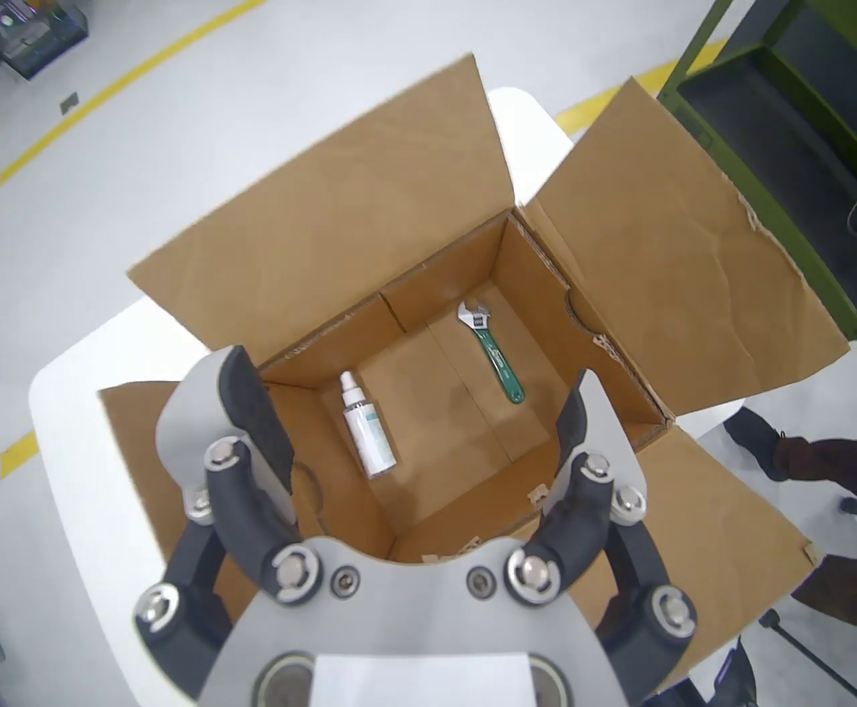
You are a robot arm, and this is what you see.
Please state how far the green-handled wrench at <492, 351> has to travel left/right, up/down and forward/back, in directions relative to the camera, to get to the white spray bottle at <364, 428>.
16.4 cm left, then 9.6 cm down, then 2.7 cm back.
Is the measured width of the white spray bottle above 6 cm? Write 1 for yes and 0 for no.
0
